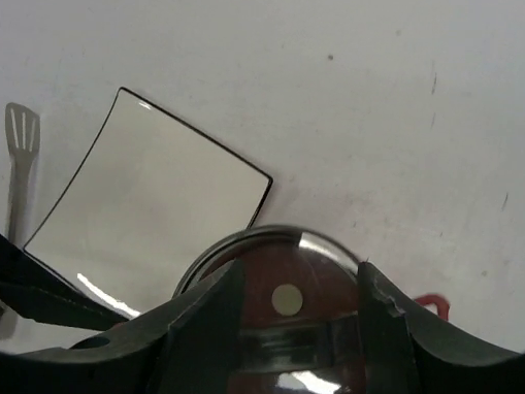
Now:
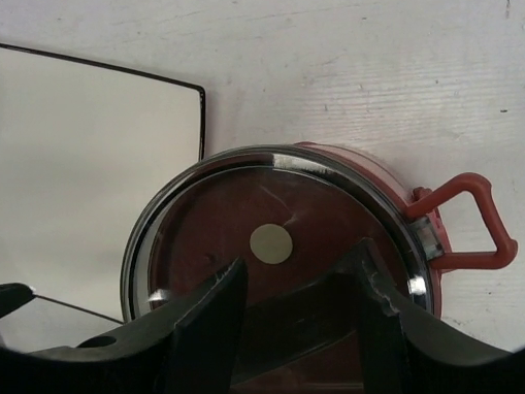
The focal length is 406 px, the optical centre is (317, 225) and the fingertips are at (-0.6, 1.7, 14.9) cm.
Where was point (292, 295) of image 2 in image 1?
[297, 329]
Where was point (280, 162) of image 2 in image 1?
[305, 239]
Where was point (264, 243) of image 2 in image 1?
[282, 298]
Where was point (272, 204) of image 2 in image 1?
[294, 270]
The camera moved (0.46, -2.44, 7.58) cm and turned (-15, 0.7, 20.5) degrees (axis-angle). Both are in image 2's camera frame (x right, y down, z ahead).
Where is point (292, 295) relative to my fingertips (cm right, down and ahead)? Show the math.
In image 1: (297, 329)
Lens distortion: small
Corrected for the turn = (297, 329) rotated by (15, -0.7, -20.5) degrees = (311, 224)
Disparity in y = 224 - 295 = -71 px
Pixels from centre = 224 - 225 = -1 px
Depth = (focal length · move down - pixels from centre · move ahead) / disparity = (406 · (-2.44) - (-1) · 7.58) / (-71) = (-990.64 - (-7.58)) / (-71) = -983.06 / (-71) = 13.8 cm
Right of the camera = (x - centre x) · depth / focal length = (292 - 317) · 13.8 / 406 = -0.8 cm
Down from the camera = (y - centre y) · depth / focal length = (295 - 225) · 13.8 / 406 = 2.4 cm
Offset = (right, down, depth) - fingertips = (-0.8, 2.4, 13.8) - (-0.6, 1.7, 14.9) = (-0.2, 0.7, -1.1) cm
Is that point where the fingertips would close? yes
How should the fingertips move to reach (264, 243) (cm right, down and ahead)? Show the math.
In image 1: (282, 298)
Lens distortion: small
Corrected for the turn = (282, 298) rotated by (15, -0.7, -20.5) degrees = (286, 202)
Disparity in y = 202 - 243 = -41 px
Pixels from centre = 202 - 225 = -23 px
Depth = (focal length · move down - pixels from centre · move ahead) / disparity = (406 · (-2.44) - (-23) · 7.58) / (-41) = (-990.64 - (-174.34)) / (-41) = -816.3 / (-41) = 19.9 cm
Right of the camera = (x - centre x) · depth / focal length = (264 - 317) · 19.9 / 406 = -2.6 cm
Down from the camera = (y - centre y) · depth / focal length = (243 - 225) · 19.9 / 406 = 0.9 cm
Offset = (right, down, depth) - fingertips = (-2.6, 0.9, 19.9) - (-0.6, 1.7, 14.9) = (-2.0, -0.8, 5.0) cm
Is that point where the fingertips would close? no
